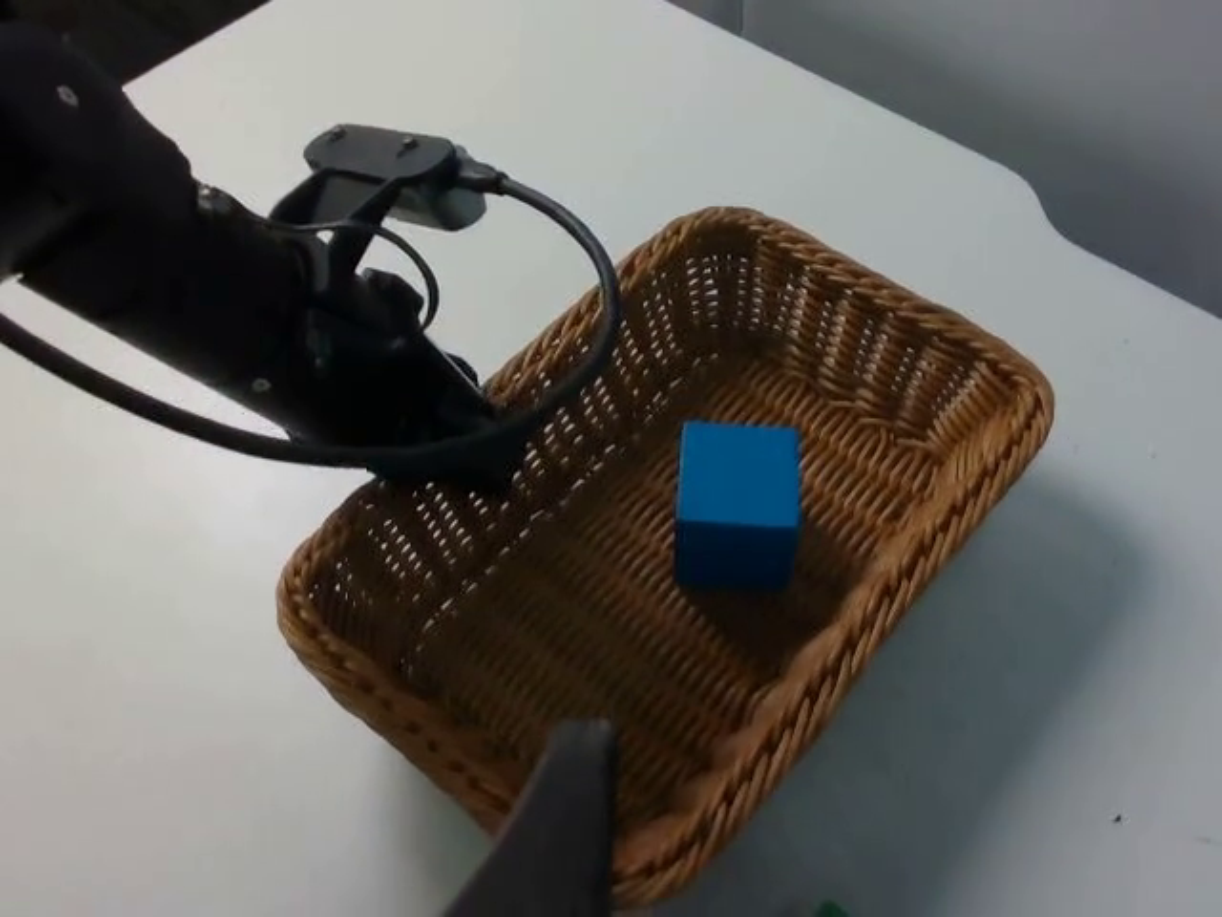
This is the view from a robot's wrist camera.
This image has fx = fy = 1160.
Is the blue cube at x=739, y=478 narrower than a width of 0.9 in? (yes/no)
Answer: no
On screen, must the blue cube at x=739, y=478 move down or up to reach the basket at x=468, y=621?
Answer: down
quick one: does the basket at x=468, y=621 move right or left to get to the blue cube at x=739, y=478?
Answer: right
